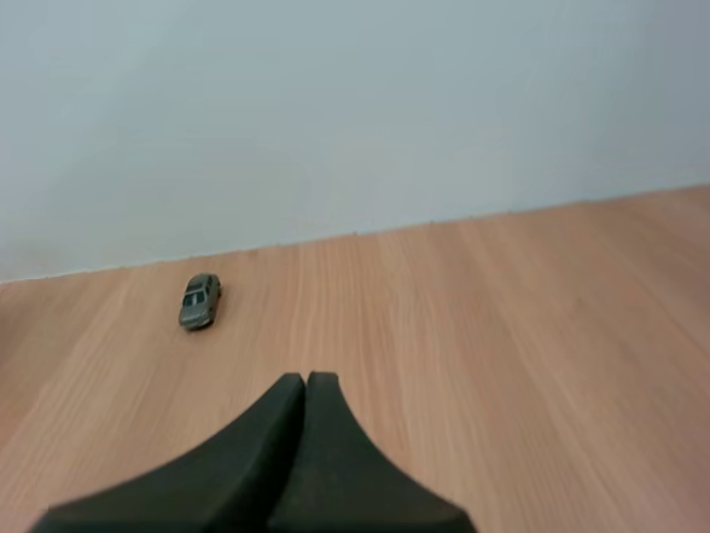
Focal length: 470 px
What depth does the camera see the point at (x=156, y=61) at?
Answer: around 40.4 centimetres
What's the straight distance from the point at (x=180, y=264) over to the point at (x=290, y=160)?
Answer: around 16.5 centimetres
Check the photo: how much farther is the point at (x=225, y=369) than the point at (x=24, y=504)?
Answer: around 7.6 centimetres
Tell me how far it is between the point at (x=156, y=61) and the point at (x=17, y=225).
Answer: around 23.4 centimetres
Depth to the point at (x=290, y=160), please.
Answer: around 45.5 centimetres
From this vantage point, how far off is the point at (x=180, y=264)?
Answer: around 49.9 centimetres
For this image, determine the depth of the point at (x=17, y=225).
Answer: around 48.1 centimetres
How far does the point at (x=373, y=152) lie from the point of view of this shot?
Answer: around 45.4 centimetres
